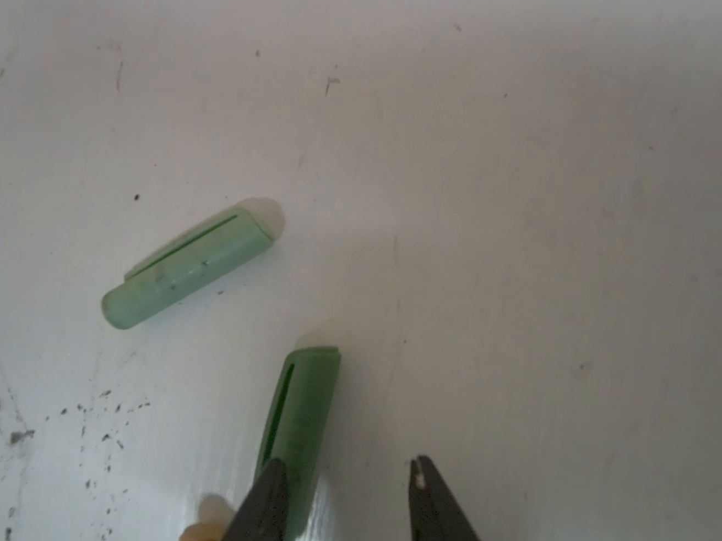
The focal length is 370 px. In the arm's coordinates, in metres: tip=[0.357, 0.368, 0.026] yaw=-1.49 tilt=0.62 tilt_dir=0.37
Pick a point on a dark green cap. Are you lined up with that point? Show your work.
Dark green cap: at (303, 404)
Where the gripper would land, going straight down: (355, 458)
Error right in the picture ≈ -0.012 m
Error up in the picture ≈ 0.018 m
Picture right, in the arm's axes = (cos(yaw), sin(yaw)) = (cos(-1.49), sin(-1.49)) = (0.081, -0.997)
Picture up, in the arm's axes = (-sin(yaw), cos(yaw)) = (0.997, 0.081)
Move = error right * picture right + error up * picture up = -0.012 * (0.081, -0.997) + 0.018 * (0.997, 0.081) = (0.017, 0.013) m
Goal = tip + move = (0.357, 0.368) + (0.017, 0.013) = (0.374, 0.381) m
Length of the move = sqrt(0.017^2 + 0.013^2) = 0.021 m
Lined up (within 0.02 m)? 0.021 >= 0.02, so no
